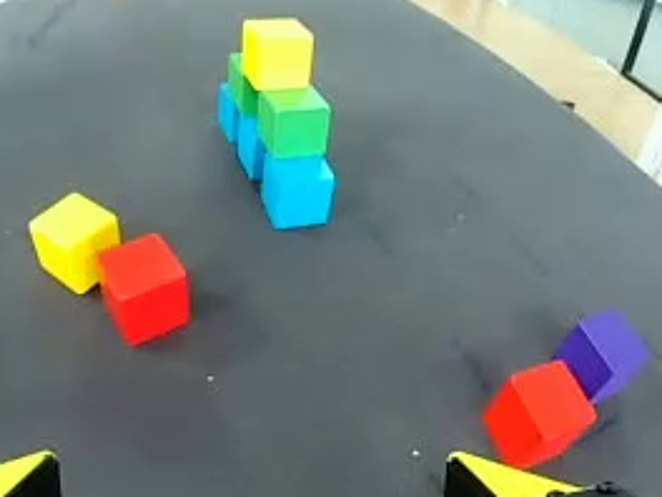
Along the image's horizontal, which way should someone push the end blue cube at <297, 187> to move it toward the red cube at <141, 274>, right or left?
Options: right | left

left

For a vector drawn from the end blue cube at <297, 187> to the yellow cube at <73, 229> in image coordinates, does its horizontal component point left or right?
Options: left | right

left

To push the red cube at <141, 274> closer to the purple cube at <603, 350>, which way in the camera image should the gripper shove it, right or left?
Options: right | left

right

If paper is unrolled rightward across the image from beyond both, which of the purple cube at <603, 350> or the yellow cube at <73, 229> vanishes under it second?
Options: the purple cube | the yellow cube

the purple cube

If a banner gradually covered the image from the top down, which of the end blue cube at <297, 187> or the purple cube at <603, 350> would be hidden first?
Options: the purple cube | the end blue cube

the end blue cube

